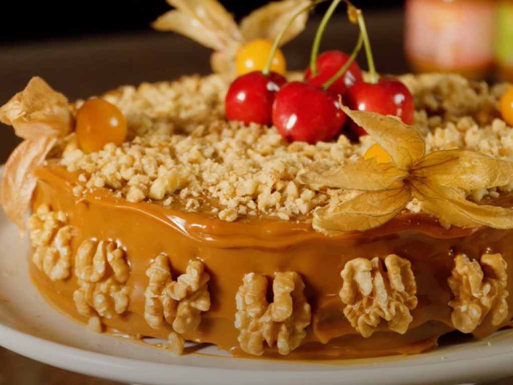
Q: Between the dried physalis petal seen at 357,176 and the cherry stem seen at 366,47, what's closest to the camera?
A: the dried physalis petal
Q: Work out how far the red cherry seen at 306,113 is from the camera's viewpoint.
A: 44.9 cm
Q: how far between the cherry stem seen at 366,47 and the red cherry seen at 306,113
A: 3.9 cm
